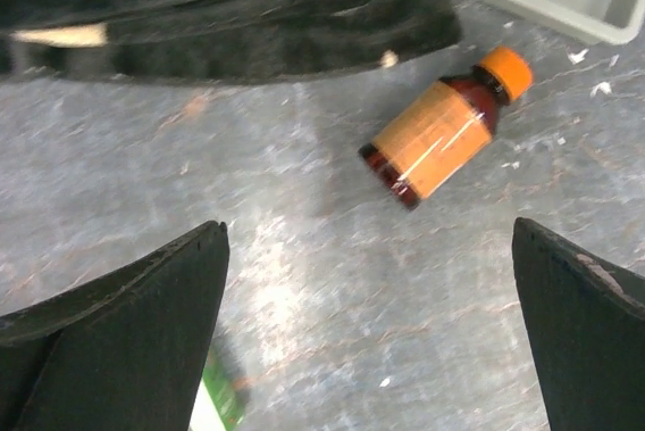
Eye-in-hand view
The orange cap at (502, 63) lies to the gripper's right.
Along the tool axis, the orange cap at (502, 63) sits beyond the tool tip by 127 mm.
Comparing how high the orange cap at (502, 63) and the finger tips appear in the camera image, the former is higher.
